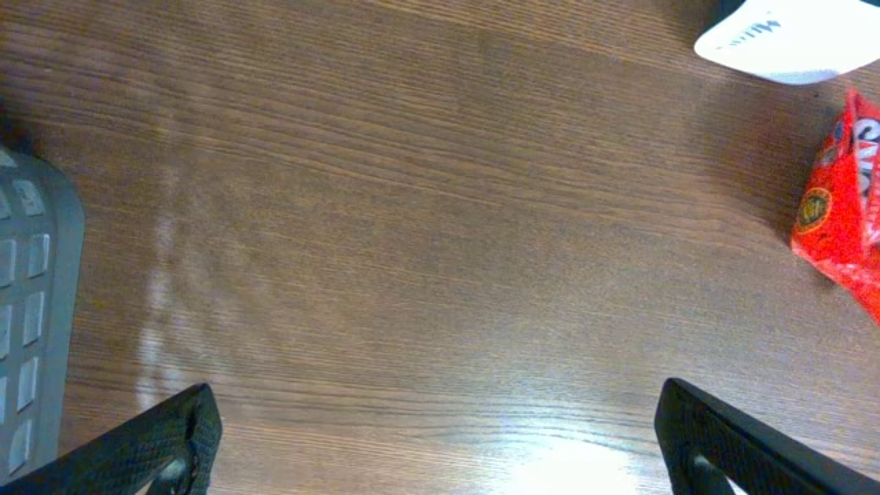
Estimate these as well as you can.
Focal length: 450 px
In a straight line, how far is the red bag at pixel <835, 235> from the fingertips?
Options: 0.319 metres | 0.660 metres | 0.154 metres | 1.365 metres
0.319 metres
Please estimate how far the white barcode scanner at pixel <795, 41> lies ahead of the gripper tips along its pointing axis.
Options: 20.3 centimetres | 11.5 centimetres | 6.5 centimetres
20.3 centimetres
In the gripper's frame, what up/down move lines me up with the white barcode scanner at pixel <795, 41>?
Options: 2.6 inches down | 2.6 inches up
2.6 inches up
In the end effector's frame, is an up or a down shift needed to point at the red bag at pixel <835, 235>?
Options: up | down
down
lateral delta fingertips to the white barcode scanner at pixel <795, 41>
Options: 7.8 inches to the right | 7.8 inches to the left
7.8 inches to the right
